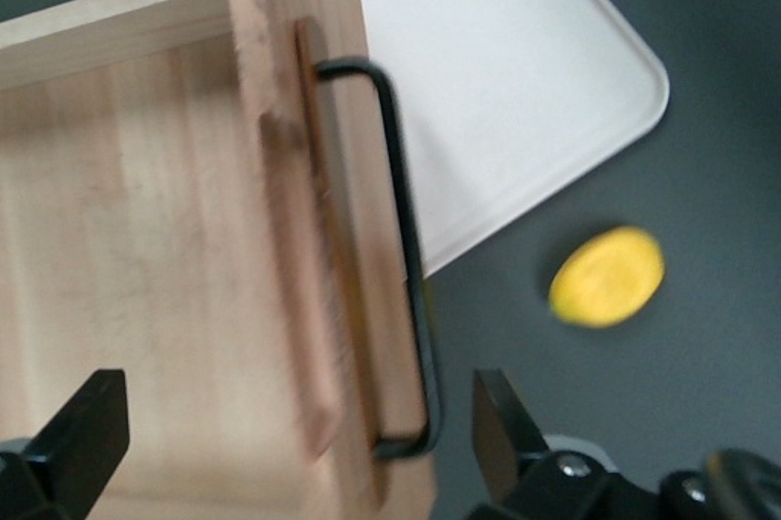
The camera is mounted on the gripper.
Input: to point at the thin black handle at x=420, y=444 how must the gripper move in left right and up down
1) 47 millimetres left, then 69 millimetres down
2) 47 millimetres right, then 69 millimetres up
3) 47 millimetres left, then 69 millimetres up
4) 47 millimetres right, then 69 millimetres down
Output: 4) 47 millimetres right, then 69 millimetres down
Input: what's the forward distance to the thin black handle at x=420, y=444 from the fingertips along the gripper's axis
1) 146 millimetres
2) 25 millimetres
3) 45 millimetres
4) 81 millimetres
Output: 4) 81 millimetres
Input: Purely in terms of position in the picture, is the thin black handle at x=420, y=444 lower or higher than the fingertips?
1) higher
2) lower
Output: 2) lower
